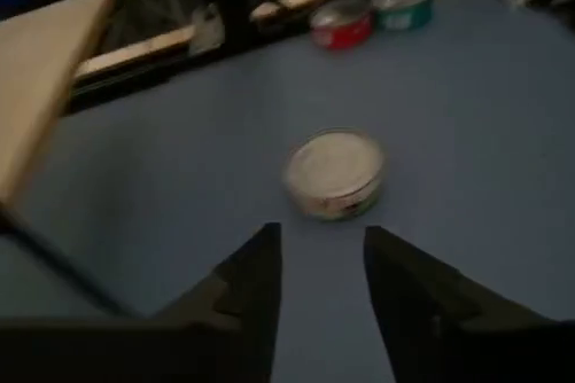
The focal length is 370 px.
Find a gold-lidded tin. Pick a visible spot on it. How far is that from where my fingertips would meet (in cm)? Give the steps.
Where the fingertips would meet: at (326, 244), depth ≈ 11.0 cm
Gold-lidded tin: at (333, 171), depth ≈ 32.1 cm
Forward = object depth - fingertip depth = 32.1 - 11.0 = 21.1 cm
Right of the fingertips ≈ 2.6 cm
Down from the fingertips ≈ -2.6 cm
Straight-line distance = √(forward² + right² + down²) = √(21.1² + 2.6² + (-2.6)²) = 21.4 cm
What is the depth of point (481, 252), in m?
0.277
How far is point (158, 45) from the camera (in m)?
0.623
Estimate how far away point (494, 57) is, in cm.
43.7
